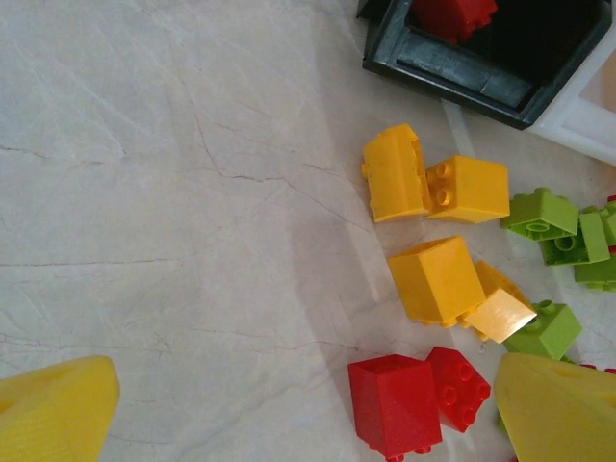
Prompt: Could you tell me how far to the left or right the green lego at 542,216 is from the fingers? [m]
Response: right 0.146

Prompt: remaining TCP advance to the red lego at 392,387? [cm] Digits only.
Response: 6.0

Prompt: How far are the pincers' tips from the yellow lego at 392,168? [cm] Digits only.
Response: 13.7

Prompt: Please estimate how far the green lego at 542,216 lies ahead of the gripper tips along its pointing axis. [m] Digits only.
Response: 0.141

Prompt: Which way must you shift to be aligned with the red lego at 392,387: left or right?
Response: right

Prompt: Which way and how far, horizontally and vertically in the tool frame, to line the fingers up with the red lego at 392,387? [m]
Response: right 0.042; down 0.072

